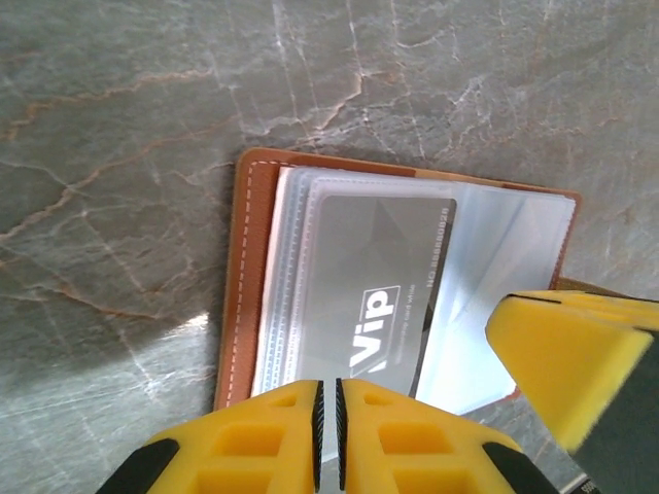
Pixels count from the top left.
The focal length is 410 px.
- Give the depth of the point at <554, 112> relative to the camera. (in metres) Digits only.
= 0.164
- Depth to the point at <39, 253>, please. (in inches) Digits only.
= 3.3
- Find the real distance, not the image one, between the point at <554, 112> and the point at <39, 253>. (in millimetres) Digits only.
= 182
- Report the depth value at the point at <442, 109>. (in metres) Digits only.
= 0.131
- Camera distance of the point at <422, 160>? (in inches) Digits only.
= 5.2
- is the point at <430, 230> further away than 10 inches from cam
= No
